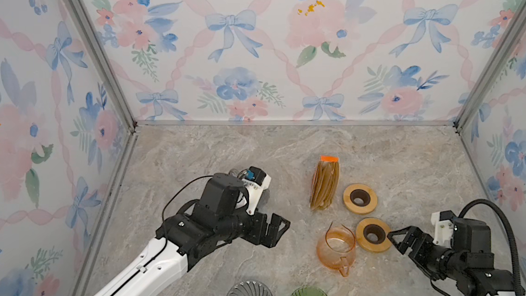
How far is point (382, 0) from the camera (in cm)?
95.3
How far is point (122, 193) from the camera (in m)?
1.063
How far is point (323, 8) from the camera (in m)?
0.967
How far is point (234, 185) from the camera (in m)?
0.610
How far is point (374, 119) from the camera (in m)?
1.288
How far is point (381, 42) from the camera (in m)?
1.051
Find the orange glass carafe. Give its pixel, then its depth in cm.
(333, 253), 95.2 cm
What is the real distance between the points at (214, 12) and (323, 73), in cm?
38.7
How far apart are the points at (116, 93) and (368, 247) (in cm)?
92.7
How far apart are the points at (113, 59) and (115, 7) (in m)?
0.179
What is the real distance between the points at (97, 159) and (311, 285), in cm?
74.6
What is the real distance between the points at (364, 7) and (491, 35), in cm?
40.4
